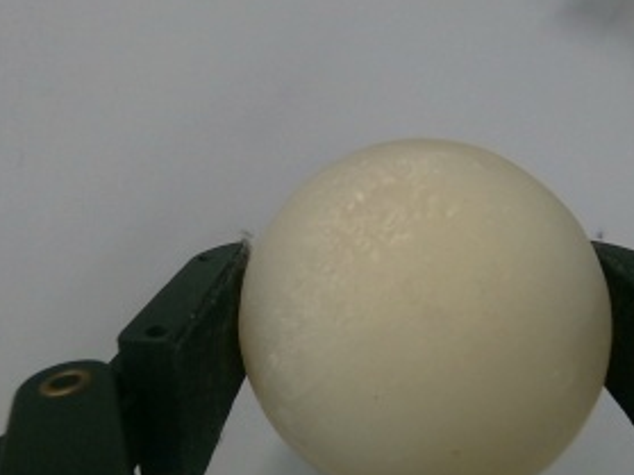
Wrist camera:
Prompt: How far does the spot at pixel (128, 201) lie from the point of view of this shot?
[A] 201 mm
[B] 769 mm
[C] 393 mm
[D] 103 mm
Response: A

Prompt: Camera-wise, the spot at pixel (46, 107) or the spot at pixel (105, 278), which is closer?
[A] the spot at pixel (46, 107)
[B] the spot at pixel (105, 278)
Response: B

Prompt: Along the viewing direction, how far away is the spot at pixel (353, 296)?
[A] 14 mm
[B] 43 mm
[C] 25 mm
[D] 75 mm
Response: D

Prompt: Judging from the image, how far is the spot at pixel (357, 244) from the spot at pixel (305, 367)?
Response: 21 mm.

Prompt: How far apart, point to point, are the spot at pixel (353, 296) and the spot at pixel (482, 207)?
[A] 25 mm
[B] 54 mm
Response: A

Prompt: How far into the scene is the spot at pixel (305, 367), counting from the camera?
[A] 76 mm
[B] 125 mm
[C] 46 mm
Response: A

Prompt: Distance from the spot at pixel (46, 107) to the spot at pixel (105, 278)?
[A] 55 mm
[B] 90 mm
Response: B

